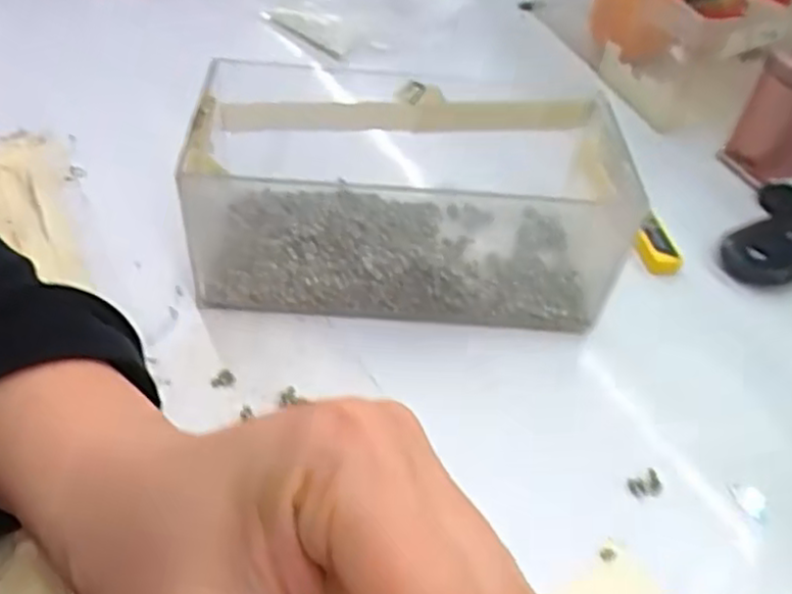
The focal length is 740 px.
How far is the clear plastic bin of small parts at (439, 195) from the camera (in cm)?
33.8
